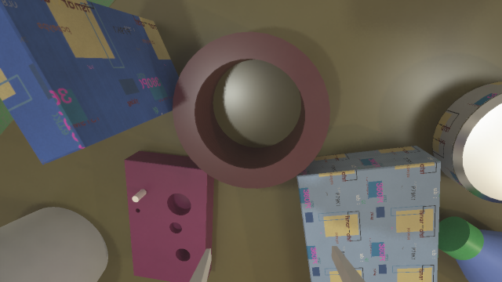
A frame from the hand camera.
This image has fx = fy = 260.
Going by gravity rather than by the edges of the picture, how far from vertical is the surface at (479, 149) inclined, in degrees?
~90 deg
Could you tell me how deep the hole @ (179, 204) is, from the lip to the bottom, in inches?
~0.4 inches
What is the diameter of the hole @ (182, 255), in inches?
~0.6 inches
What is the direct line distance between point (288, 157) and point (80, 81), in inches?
~5.0 inches
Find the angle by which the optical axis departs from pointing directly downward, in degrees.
~19 deg
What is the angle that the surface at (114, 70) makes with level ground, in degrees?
~90 deg
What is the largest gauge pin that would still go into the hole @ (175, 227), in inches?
~0.5 inches
